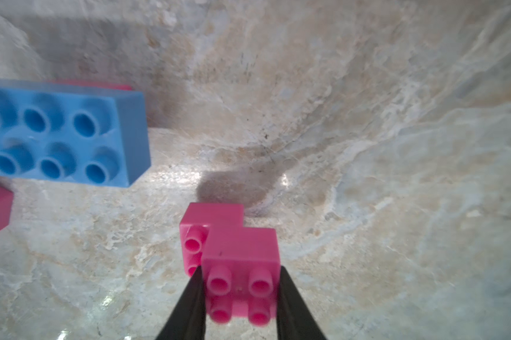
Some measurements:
- Looking at the image, is the blue lego brick seen at <54, 131> situated on the gripper's left or right?
= left
- Along the hand's up/down axis, how far is the blue lego brick seen at <54, 131> from the gripper's pointing line in centimeters? Count up as positive.
= 6.7
- Estimate the distance from the fingertips to the square pink plastic brick seen at <241, 264>. Answer in centimeters.
= 2.2
